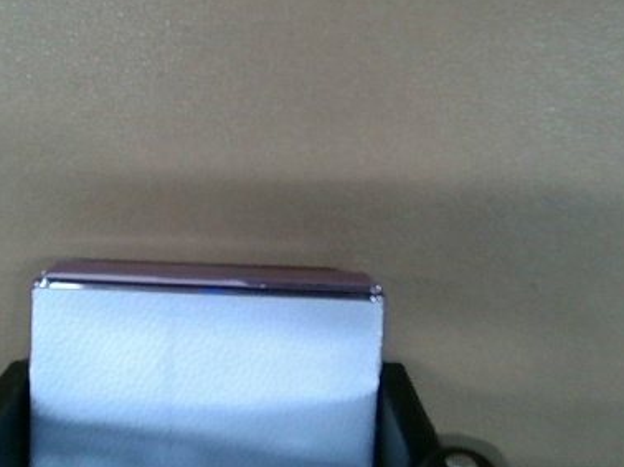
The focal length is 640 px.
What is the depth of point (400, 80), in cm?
15.0
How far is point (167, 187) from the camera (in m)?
0.15
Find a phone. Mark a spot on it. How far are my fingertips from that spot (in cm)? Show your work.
Where the fingertips would meet: pixel (213, 386), depth: about 16.4 cm
Phone: pixel (205, 391), depth: about 13.1 cm
Ahead = object depth - fingertip depth = 13.1 - 16.4 = -3.3 cm
Right of the fingertips: about 0.1 cm
Down from the fingertips: about -1.1 cm
Straight-line distance = sqrt(ahead^2 + right^2 + down^2) = sqrt((-3.3)^2 + 0.1^2 + (-1.1)^2) = 3.5 cm
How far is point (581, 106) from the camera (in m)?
0.15
